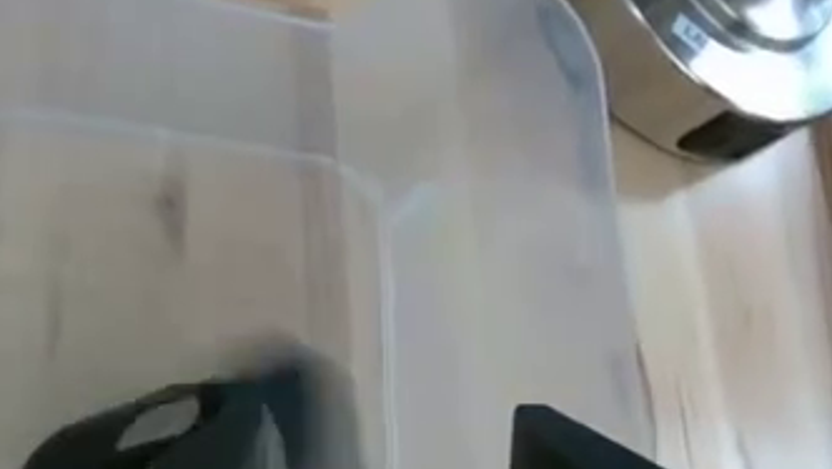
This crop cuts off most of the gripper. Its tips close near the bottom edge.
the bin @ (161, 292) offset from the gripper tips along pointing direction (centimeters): 10
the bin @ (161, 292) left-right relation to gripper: left
